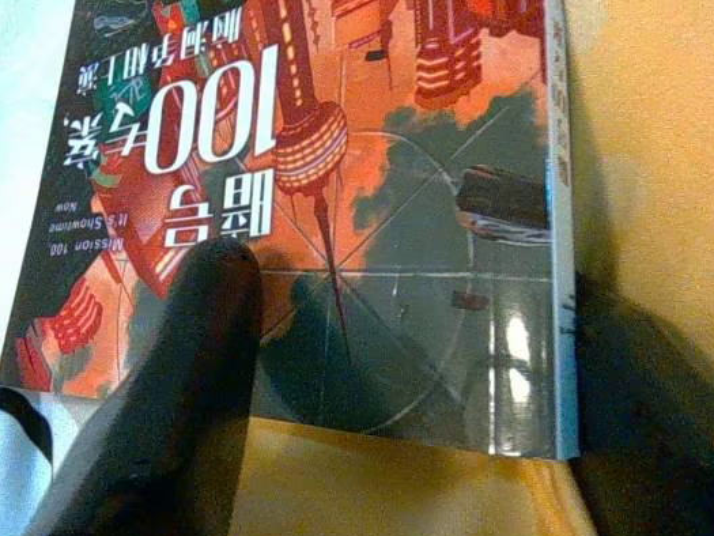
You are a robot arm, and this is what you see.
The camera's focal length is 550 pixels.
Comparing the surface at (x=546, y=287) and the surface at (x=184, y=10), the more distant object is the surface at (x=184, y=10).
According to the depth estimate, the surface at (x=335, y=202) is 10.2 cm from the camera.
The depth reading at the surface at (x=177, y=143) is 12.8 cm.
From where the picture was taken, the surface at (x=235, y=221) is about 11.4 cm away.
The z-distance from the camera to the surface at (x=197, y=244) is 10.8 cm.
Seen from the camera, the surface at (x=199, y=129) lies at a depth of 12.5 cm.
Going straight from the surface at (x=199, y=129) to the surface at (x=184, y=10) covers 3.5 cm.
